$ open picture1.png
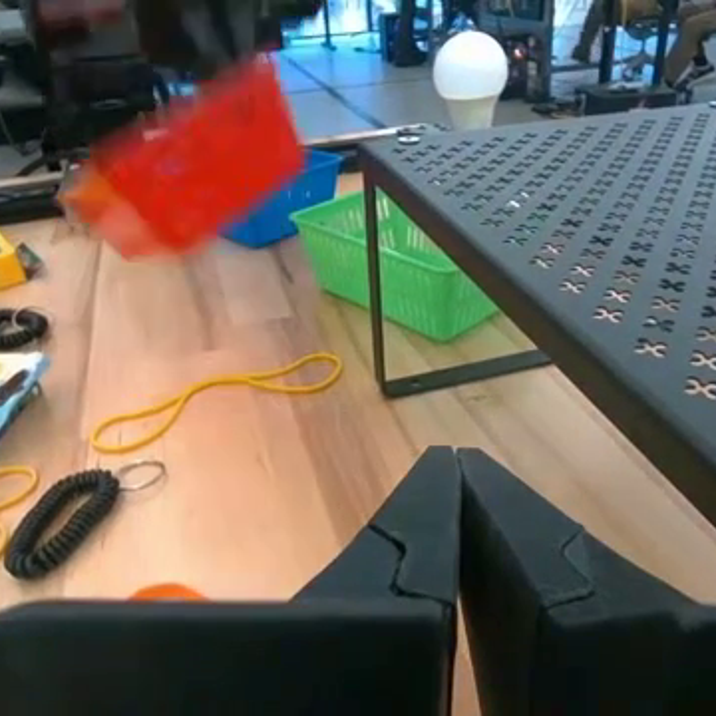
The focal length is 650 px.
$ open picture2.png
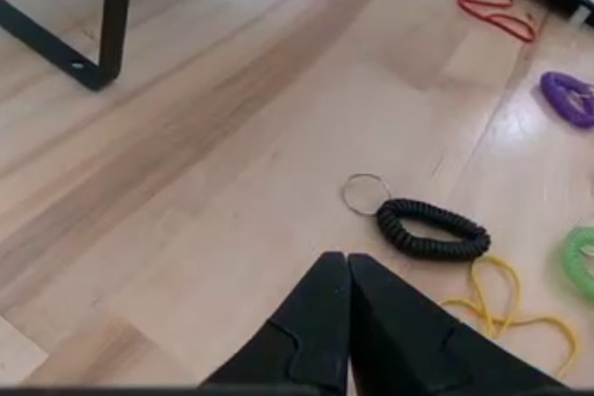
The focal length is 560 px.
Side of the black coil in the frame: right.
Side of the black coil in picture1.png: left.
